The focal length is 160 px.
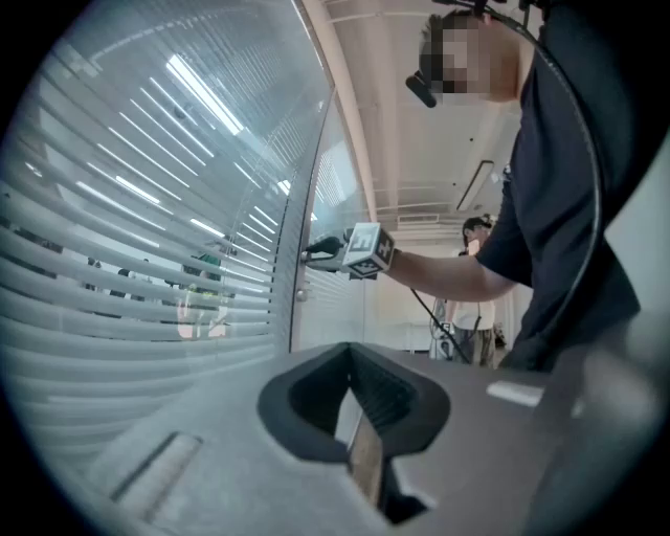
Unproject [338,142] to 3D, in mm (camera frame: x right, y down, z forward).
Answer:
(-3, -747, 820)

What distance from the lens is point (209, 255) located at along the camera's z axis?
0.193 metres

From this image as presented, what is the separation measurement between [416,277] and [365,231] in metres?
0.152

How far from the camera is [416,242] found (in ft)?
11.742

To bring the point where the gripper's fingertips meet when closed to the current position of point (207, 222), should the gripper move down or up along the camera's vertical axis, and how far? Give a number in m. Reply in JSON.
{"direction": "up", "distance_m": 0.116}

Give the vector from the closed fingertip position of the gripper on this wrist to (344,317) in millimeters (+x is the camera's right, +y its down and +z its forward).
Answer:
(24, 228, 709)

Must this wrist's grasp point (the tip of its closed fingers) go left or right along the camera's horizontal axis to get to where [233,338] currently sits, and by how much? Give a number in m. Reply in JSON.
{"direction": "left", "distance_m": 0.180}

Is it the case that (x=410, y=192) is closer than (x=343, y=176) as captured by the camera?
No

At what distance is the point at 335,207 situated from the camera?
737 millimetres

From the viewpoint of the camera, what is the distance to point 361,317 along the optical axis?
1.270 meters

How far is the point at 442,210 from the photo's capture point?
329.2cm

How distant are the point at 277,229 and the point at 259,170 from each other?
0.441ft

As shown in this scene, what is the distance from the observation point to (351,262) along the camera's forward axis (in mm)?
269

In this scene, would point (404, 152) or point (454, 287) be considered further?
point (404, 152)

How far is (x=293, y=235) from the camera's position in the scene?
388 mm

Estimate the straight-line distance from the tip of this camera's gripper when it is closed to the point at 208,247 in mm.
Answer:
226

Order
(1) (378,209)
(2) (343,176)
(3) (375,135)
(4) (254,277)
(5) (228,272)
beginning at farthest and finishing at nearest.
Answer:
(1) (378,209)
(3) (375,135)
(2) (343,176)
(4) (254,277)
(5) (228,272)

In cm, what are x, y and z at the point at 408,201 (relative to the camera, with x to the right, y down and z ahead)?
(160.9, -147.5, 332.7)

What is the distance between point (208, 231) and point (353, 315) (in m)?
0.933

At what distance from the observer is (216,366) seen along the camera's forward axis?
176 millimetres

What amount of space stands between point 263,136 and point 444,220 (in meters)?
3.973

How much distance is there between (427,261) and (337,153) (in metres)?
0.812

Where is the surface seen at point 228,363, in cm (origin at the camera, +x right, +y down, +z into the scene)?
(-17.6, 15.8, 19.7)

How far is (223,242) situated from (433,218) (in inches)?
151.48

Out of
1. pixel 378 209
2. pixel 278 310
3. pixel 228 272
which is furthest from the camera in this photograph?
pixel 378 209

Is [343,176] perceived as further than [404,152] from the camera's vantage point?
No

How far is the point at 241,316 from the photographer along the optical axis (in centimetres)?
23.7
